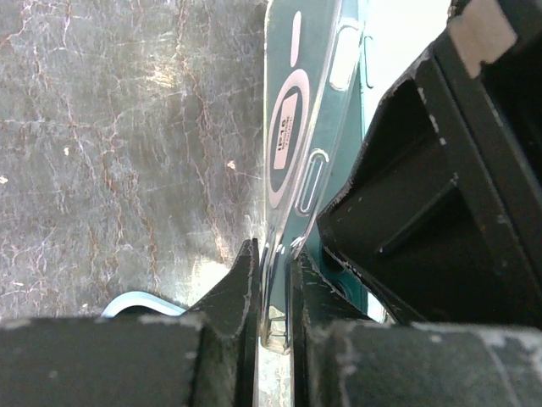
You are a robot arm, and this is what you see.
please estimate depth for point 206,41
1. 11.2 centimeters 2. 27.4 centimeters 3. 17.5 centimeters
3
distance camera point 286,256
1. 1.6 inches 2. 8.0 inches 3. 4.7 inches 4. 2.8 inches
3
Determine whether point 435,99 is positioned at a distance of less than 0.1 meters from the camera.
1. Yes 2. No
1
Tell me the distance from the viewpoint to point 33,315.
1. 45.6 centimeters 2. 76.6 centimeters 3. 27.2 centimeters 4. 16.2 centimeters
4
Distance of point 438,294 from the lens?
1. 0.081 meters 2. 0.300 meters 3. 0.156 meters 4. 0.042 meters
1
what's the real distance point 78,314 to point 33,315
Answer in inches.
0.7 inches
